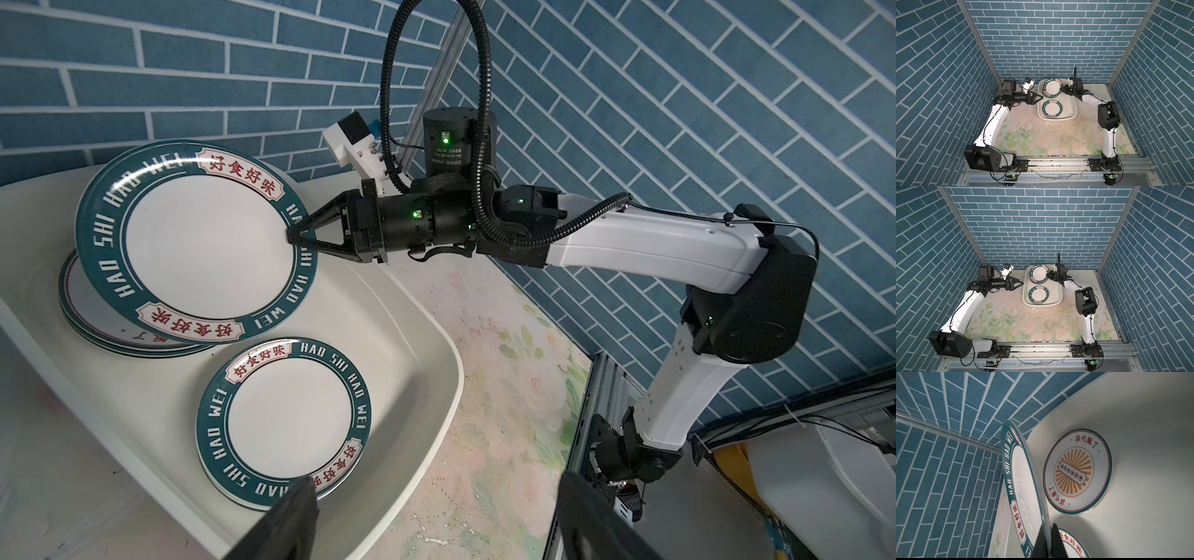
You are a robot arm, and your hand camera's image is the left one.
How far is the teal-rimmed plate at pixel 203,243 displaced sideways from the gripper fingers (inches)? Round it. 9 to the left
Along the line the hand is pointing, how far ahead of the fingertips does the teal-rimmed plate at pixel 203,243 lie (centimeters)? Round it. 24
